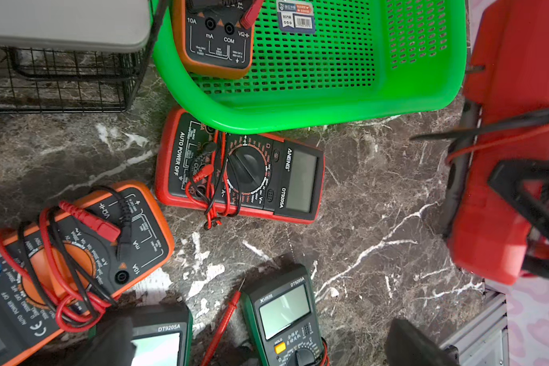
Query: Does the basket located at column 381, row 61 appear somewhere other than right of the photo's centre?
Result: no
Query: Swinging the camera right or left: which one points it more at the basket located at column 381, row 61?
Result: right
